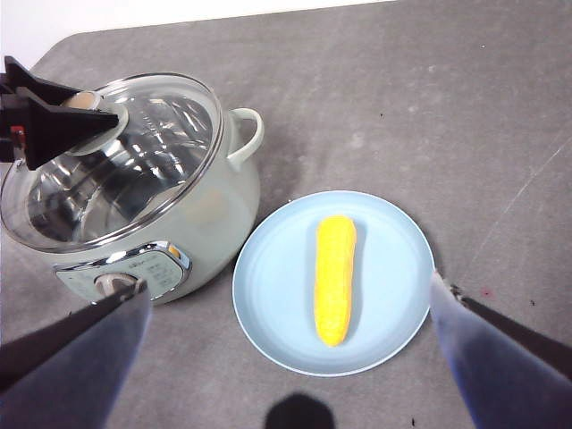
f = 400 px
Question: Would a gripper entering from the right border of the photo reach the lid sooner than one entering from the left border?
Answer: No.

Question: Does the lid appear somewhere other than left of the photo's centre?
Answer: No.

